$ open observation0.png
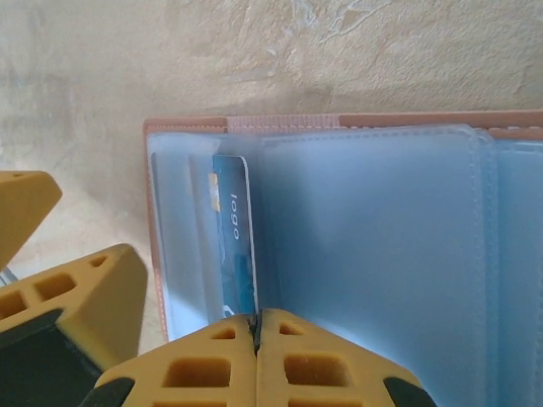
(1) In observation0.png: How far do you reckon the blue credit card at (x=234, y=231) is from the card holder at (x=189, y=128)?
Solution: 5.3 cm
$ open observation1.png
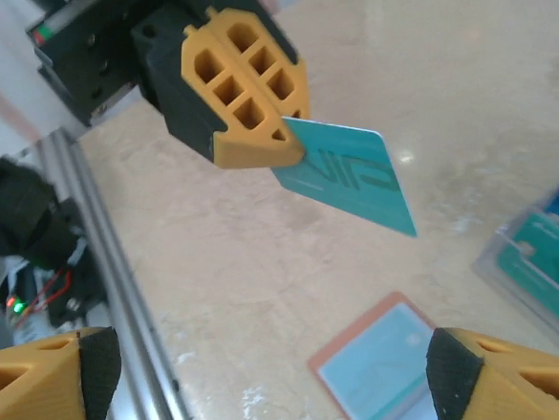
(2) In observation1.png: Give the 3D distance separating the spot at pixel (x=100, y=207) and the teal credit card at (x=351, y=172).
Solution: 47.4 cm
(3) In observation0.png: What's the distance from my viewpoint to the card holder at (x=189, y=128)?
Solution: 14.9 cm
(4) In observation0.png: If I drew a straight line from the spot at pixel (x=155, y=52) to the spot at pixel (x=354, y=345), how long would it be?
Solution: 13.3 cm
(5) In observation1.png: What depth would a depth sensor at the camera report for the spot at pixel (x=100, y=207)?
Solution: 52.6 cm
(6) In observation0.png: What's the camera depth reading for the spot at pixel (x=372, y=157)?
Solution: 9.5 cm
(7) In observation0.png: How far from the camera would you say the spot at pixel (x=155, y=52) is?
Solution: 15.5 cm
